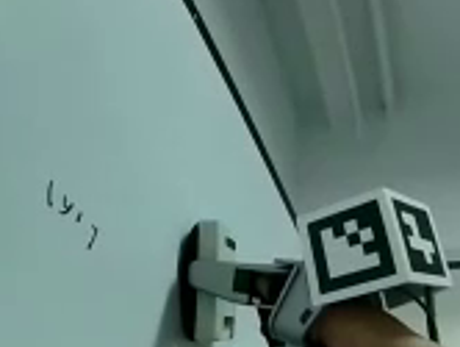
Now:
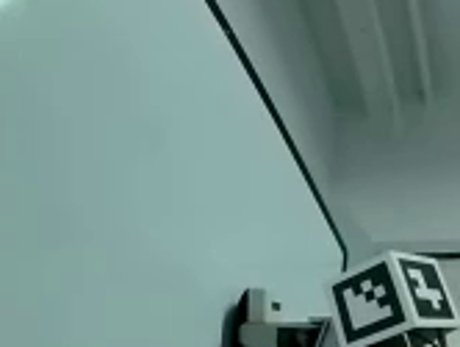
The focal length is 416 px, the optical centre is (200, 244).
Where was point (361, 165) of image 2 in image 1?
[325, 177]
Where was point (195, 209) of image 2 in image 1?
[160, 211]
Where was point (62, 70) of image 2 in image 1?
[2, 34]
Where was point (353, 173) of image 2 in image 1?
[316, 185]
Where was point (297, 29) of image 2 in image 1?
[262, 38]
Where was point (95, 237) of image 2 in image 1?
[38, 240]
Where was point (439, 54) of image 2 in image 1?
[401, 66]
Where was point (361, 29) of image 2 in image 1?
[326, 39]
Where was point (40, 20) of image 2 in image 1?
out of view
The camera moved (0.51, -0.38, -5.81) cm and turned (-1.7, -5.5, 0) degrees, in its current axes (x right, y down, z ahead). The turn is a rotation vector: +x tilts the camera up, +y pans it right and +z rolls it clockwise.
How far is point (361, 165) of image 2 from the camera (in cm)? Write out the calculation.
Same point in image 1: (325, 177)
Lens distortion: too large to triangulate
Estimated depth ≈ 248.2 cm
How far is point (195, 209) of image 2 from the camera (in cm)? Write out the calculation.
Same point in image 1: (160, 211)
Lens distortion: small
Corrected for the turn = (160, 211) rotated by (1.7, 5.5, 0) degrees = (200, 199)
Parallax in y = 199 − 209 = -10 px
Pixels from centre = 199 − 244 = -45 px
Depth = (focal length × move down − pixels from centre × move ahead) ÷ parallax = (416 × (-0.38) − (-45) × (-5.81)) ÷ (-10) = (-158.08 − 261.45) ÷ (-10) = -419.53 ÷ (-10) = 42.0 cm
